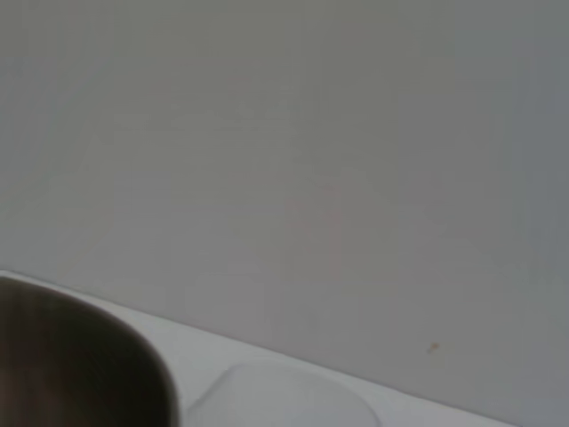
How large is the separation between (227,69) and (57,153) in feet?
0.556

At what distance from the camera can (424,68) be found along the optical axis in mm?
328

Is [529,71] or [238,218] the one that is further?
[238,218]

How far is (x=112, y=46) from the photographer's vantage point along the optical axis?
39.6cm

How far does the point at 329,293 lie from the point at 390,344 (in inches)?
2.23

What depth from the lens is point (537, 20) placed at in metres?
0.302

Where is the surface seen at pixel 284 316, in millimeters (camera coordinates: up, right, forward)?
(-77, -4, 409)

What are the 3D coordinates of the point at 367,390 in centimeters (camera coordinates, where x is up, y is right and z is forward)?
(-12.6, 5.5, 39.0)

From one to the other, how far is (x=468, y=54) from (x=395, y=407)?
9.32 inches

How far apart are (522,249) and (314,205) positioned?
0.137 metres

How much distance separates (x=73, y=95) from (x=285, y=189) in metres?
0.184

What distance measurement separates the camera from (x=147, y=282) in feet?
1.454

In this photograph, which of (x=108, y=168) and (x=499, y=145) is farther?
(x=108, y=168)

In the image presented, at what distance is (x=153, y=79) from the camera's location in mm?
390

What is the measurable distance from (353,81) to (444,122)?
0.063 m

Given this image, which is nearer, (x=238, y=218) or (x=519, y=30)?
(x=519, y=30)

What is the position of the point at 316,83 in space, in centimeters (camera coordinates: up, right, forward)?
(8.6, 1.7, 35.1)

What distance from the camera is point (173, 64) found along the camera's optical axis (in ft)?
1.251

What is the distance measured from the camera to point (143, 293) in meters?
0.448

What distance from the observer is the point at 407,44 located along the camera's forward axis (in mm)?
327

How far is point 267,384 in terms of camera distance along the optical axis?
38.1 cm
